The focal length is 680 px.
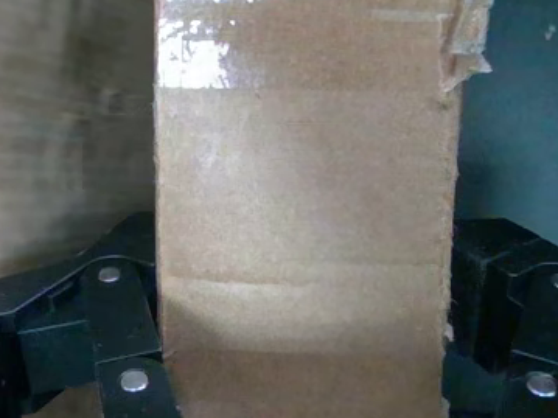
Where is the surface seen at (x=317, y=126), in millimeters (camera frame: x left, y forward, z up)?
(-6, 111, 14)

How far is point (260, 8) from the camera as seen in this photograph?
0.11m

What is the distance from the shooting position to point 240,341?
11.9 centimetres

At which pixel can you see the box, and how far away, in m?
(308, 72), 0.109 m

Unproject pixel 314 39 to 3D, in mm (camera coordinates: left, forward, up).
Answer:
(-6, 108, 27)

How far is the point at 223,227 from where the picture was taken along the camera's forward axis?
0.12 meters

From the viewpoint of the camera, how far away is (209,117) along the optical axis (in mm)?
111

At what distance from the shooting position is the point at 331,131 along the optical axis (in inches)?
4.36

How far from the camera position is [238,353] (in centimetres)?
11.9

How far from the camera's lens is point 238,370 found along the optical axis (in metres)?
0.12

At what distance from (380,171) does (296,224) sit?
0.054 feet

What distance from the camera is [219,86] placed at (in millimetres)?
110
